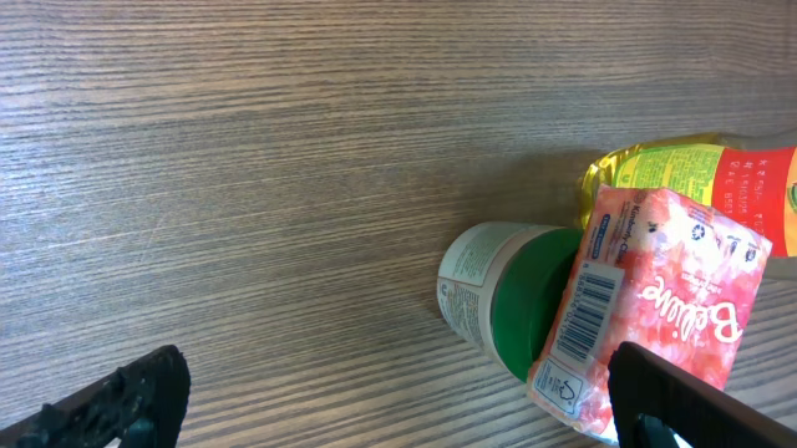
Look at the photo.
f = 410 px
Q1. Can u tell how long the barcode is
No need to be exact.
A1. Around 29 mm

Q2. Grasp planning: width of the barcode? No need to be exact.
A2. Around 12 mm

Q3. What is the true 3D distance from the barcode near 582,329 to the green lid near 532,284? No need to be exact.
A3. Around 24 mm

